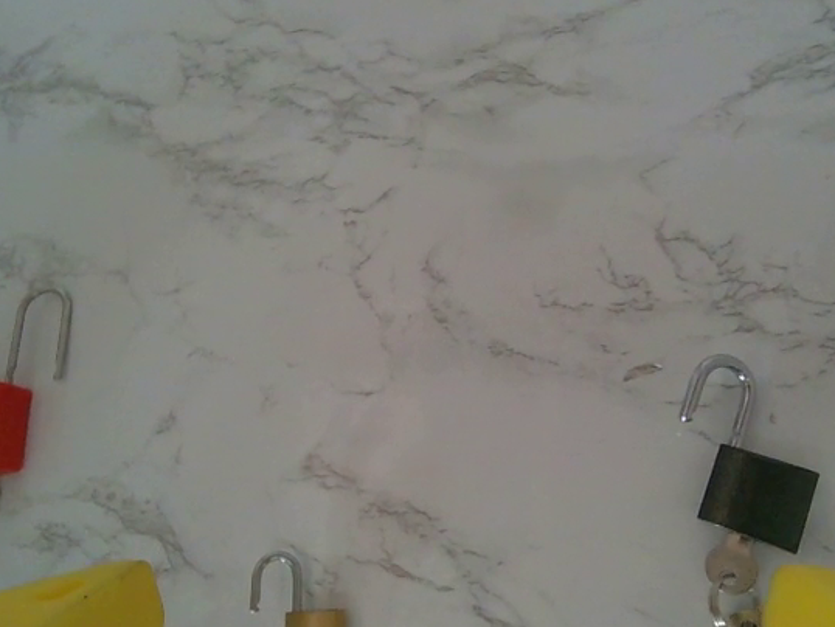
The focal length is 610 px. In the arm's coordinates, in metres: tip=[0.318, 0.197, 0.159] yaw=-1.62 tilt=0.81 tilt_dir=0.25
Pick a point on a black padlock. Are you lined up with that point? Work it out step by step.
Black padlock: at (759, 497)
Going straight down, the gripper lands at: (579, 579)
Gap right in the image ≈ 0.063 m
Gap up in the image ≈ 0.027 m
Image right, in the arm's axes = (cos(yaw), sin(yaw)) = (cos(-1.62), sin(-1.62)) = (-0.049, -0.999)
Image up, in the arm's axes = (-sin(yaw), cos(yaw)) = (0.999, -0.049)
Move = gap right × image right + gap up × image up = 0.063 × (-0.049, -0.999) + 0.027 × (0.999, -0.049) = (0.024, -0.064) m
New position = tip + move = (0.318, 0.197) + (0.024, -0.064) = (0.342, 0.133) m
Distance to move = √(0.024² + (-0.064)²) = 0.068 m
Lined up (within 0.02 m)? 0.068 ≥ 0.02, so no
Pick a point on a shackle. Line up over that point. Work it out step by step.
Shackle: at (62, 295)
Going straight down, the gripper lands at: (579, 579)
Gap right in the image ≈ -0.279 m
Gap up in the image ≈ 0.148 m
Image right, in the arm's axes = (cos(yaw), sin(yaw)) = (cos(-1.62), sin(-1.62)) = (-0.049, -0.999)
Image up, in the arm's axes = (-sin(yaw), cos(yaw)) = (0.999, -0.049)
Move = gap right × image right + gap up × image up = -0.279 × (-0.049, -0.999) + 0.148 × (0.999, -0.049) = (0.162, 0.271) m
New position = tip + move = (0.318, 0.197) + (0.162, 0.271) = (0.480, 0.468) m
Distance to move = √(0.162² + 0.271²) = 0.316 m
Lined up already (within 0.02 m)? 0.316 ≥ 0.02, so no
